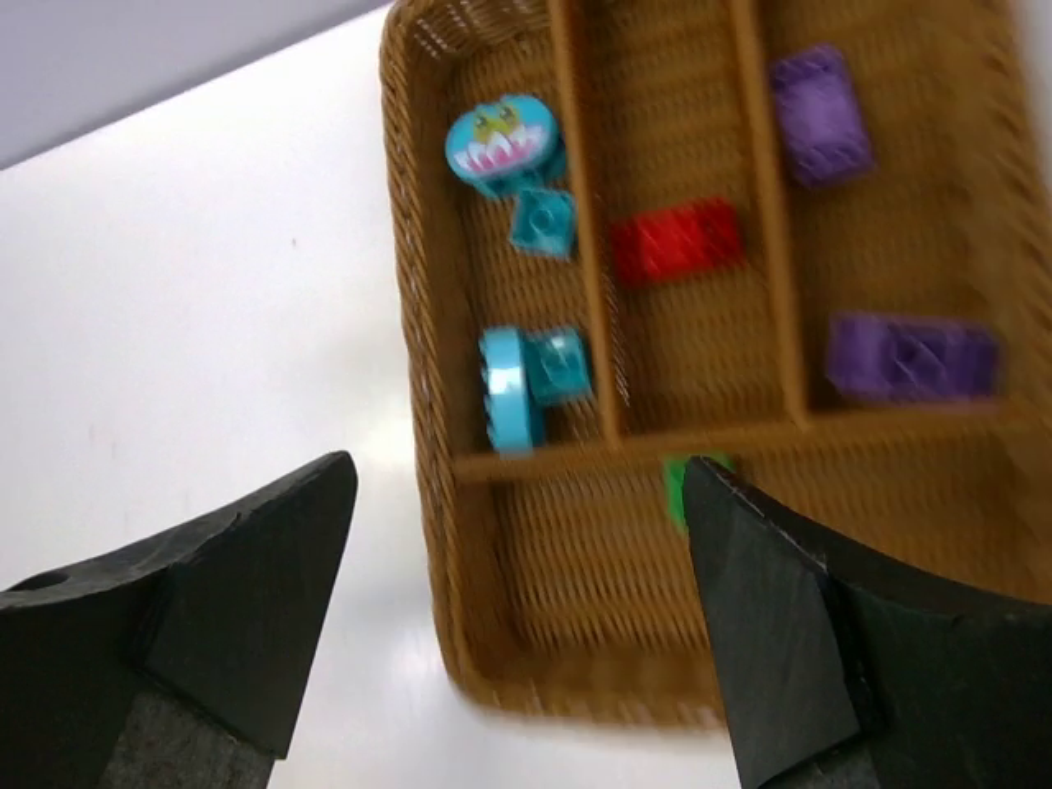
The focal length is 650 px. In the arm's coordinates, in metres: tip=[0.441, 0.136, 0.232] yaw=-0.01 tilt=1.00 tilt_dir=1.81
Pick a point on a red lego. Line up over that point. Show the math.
Red lego: at (678, 242)
Going straight down, the gripper lands at: (657, 455)
Offset right in the image: about 0.006 m
Offset up in the image: about 0.108 m
Image right, in the arm's axes = (cos(yaw), sin(yaw)) = (cos(-0.01), sin(-0.01)) = (1.000, -0.010)
Image up, in the arm's axes = (-sin(yaw), cos(yaw)) = (0.010, 1.000)
Move = offset right * image right + offset up * image up = 0.006 * (1.000, -0.010) + 0.108 * (0.010, 1.000) = (0.007, 0.108) m
Target = tip + move = (0.441, 0.136) + (0.007, 0.108) = (0.448, 0.244) m
Length of the move = sqrt(0.007^2 + 0.108^2) = 0.108 m
Lined up before moving (within 0.02 m)? 0.108 >= 0.02, so no
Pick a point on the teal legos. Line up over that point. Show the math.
Teal legos: at (530, 378)
Going straight down, the gripper lands at: (657, 455)
Offset right in the image: about -0.073 m
Offset up in the image: about 0.039 m
Image right, in the arm's axes = (cos(yaw), sin(yaw)) = (cos(-0.01), sin(-0.01)) = (1.000, -0.010)
Image up, in the arm's axes = (-sin(yaw), cos(yaw)) = (0.010, 1.000)
Move = offset right * image right + offset up * image up = -0.073 * (1.000, -0.010) + 0.039 * (0.010, 1.000) = (-0.073, 0.040) m
Target = tip + move = (0.441, 0.136) + (-0.073, 0.040) = (0.368, 0.176) m
Length of the move = sqrt((-0.073)^2 + 0.040^2) = 0.083 m
Lined up before moving (within 0.02 m)? 0.083 >= 0.02, so no
